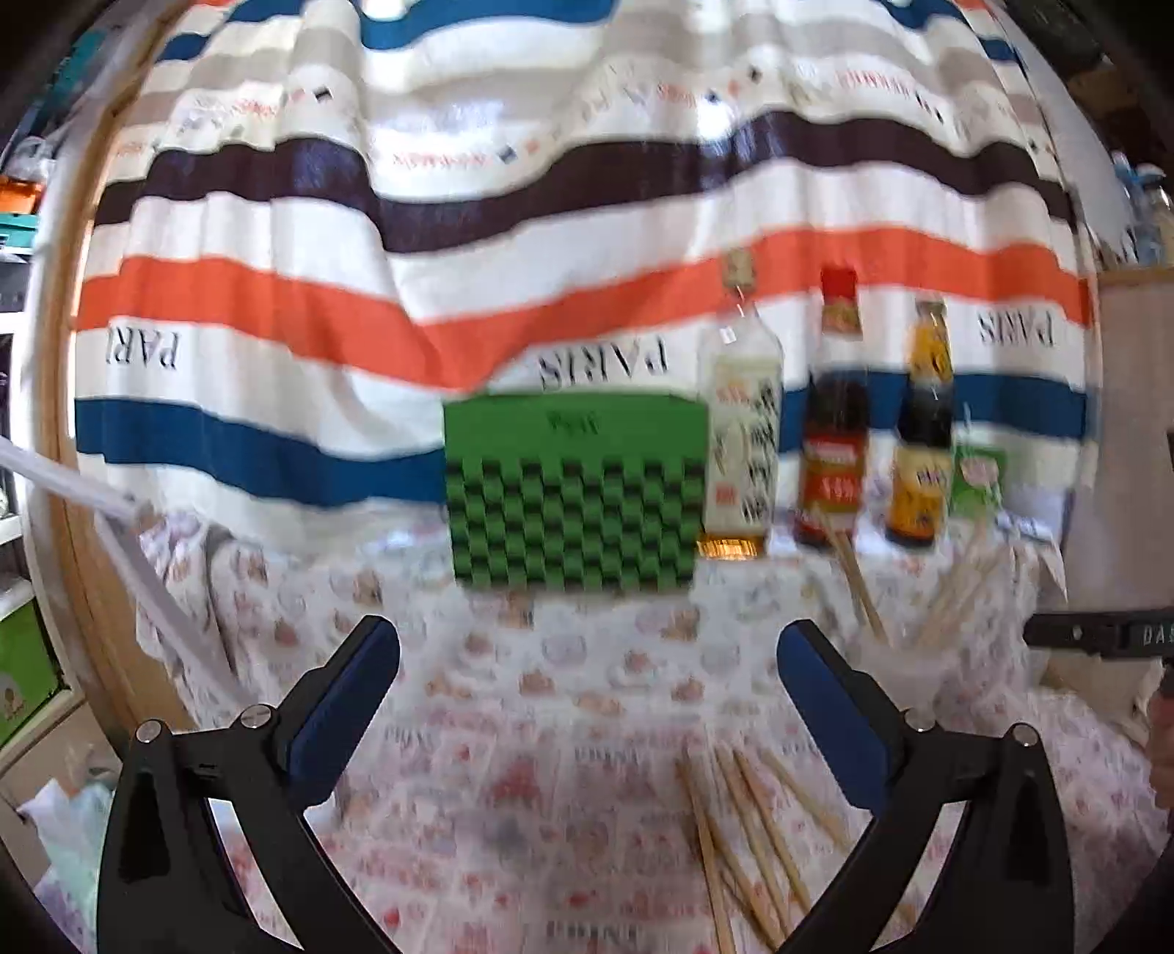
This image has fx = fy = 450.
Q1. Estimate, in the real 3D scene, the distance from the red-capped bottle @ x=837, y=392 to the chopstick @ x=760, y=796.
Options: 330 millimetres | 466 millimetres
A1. 330 millimetres

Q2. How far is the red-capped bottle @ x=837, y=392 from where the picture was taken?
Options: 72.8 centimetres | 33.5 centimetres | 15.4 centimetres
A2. 33.5 centimetres

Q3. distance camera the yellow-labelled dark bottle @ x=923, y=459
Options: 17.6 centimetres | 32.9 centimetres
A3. 32.9 centimetres

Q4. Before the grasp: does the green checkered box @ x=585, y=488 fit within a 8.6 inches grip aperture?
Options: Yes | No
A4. Yes

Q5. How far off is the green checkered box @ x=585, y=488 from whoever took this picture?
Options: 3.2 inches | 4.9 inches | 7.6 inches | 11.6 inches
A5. 11.6 inches

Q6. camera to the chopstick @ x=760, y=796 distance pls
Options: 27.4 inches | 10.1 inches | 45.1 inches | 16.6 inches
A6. 10.1 inches

